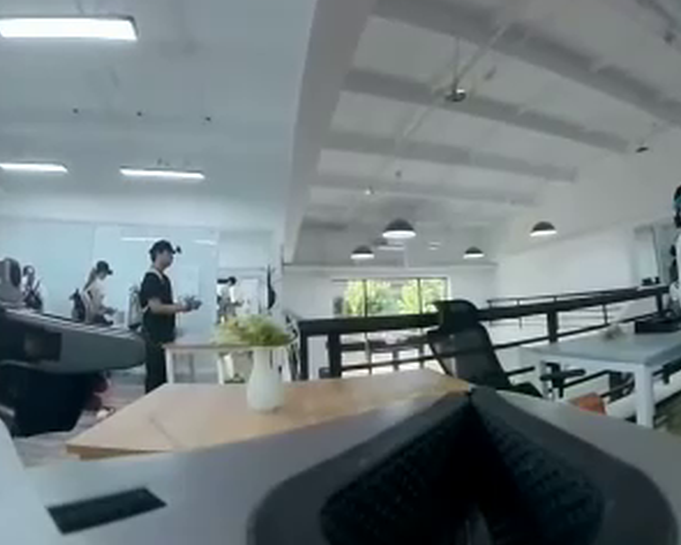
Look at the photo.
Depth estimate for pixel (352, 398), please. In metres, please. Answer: 1.28 m from the camera.
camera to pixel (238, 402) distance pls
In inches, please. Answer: It's 51 in away.
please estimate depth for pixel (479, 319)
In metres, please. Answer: Maybe 1.90 m.
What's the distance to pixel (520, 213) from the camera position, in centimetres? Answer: I'd say 657 cm.
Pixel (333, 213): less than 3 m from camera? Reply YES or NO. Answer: NO.
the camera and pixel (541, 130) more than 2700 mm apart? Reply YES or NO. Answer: YES.
